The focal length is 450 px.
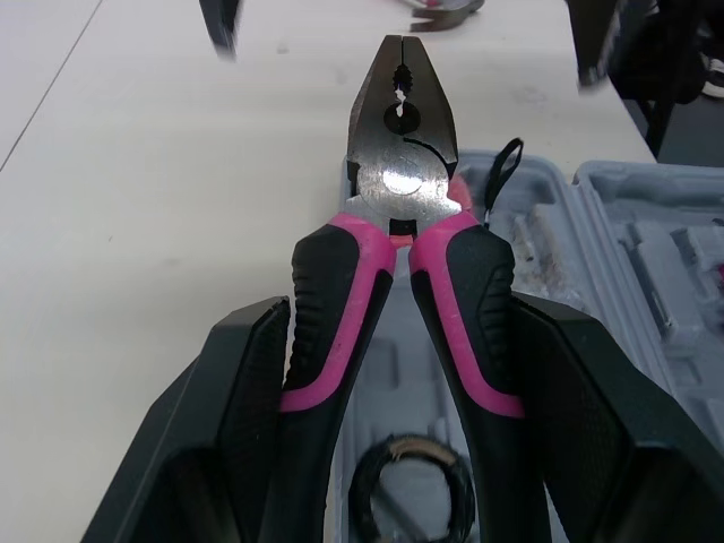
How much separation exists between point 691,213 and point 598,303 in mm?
114

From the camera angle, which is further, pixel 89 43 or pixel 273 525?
pixel 89 43

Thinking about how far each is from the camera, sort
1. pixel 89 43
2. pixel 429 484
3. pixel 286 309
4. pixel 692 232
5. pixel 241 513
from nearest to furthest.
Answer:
pixel 241 513
pixel 286 309
pixel 429 484
pixel 692 232
pixel 89 43

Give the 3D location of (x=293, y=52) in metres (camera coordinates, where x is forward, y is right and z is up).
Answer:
(0.332, -0.049, 0.166)

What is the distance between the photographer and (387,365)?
0.195 m

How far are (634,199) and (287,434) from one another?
0.827 feet

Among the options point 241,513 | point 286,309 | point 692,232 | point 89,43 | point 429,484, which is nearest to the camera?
point 241,513

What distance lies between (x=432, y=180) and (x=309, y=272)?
0.130 feet

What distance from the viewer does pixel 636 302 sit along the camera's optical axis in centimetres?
19.6

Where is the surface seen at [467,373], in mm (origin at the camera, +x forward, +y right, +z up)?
(82, 20, -19)

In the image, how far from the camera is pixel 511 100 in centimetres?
31.6

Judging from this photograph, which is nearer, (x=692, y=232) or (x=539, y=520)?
(x=539, y=520)

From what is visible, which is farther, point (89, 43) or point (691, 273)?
point (89, 43)

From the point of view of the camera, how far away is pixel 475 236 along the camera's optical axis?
0.305ft

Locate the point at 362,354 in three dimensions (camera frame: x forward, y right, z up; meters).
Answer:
(0.083, 0.001, -0.015)

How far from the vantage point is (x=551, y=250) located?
215mm

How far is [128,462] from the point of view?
0.190 ft

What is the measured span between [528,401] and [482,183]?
0.190 m

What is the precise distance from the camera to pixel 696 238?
0.222m

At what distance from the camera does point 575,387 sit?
0.064 metres

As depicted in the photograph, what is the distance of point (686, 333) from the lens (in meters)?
0.198

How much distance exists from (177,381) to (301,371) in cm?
2.4
